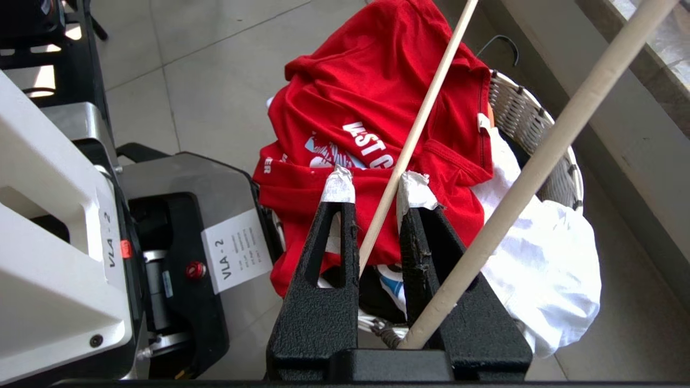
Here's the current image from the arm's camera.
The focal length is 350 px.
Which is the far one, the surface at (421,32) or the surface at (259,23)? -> the surface at (259,23)
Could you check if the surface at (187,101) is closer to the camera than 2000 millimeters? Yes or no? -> yes
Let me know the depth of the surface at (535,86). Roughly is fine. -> 802 millimeters
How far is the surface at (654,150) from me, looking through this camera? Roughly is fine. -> 548 millimeters
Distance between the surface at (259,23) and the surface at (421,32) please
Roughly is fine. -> 731 millimeters
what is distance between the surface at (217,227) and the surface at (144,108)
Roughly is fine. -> 661 millimeters
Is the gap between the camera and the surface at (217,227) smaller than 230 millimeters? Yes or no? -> no
